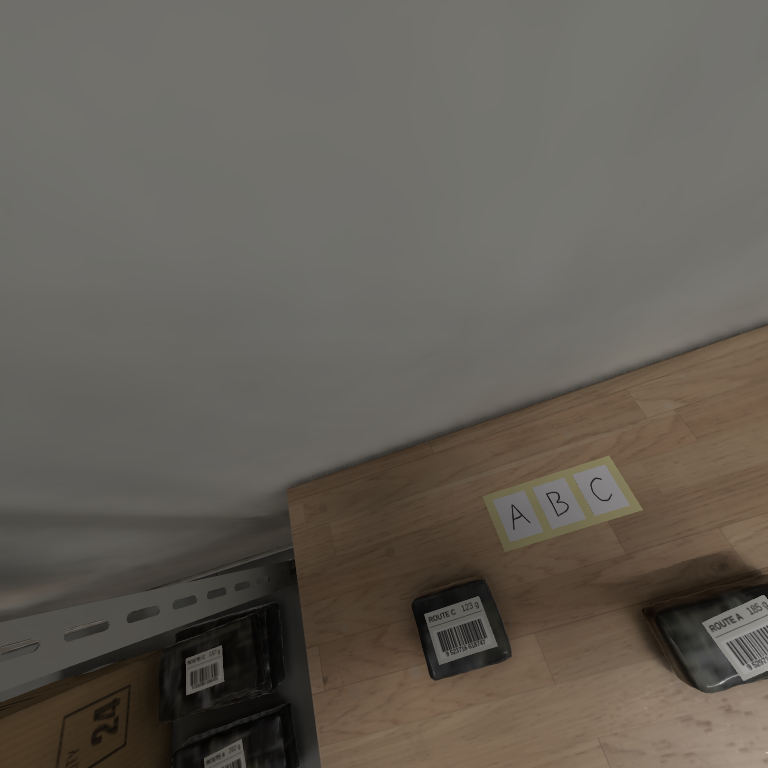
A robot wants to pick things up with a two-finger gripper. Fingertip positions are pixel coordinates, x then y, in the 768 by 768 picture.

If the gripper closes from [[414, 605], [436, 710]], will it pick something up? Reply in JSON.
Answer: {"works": false, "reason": "finger_hits_object"}

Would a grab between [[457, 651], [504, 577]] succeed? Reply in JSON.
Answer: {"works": false, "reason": "finger_hits_object"}

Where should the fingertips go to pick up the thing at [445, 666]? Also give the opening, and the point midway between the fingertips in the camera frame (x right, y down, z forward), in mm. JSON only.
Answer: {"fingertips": [[435, 576], [459, 676]], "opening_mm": 89, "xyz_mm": [69, 261, 338]}

